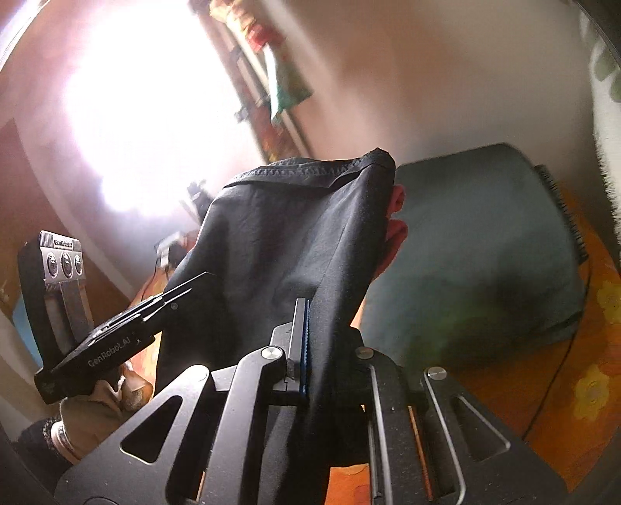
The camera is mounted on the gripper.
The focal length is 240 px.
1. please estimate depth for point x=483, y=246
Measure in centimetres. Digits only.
18.1
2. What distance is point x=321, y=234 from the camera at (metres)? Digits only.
0.136
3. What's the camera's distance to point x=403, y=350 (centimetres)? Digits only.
17.0
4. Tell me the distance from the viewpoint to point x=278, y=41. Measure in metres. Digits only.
0.216
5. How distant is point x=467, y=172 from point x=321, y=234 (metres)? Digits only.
0.232
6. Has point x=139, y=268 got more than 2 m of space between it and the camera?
no
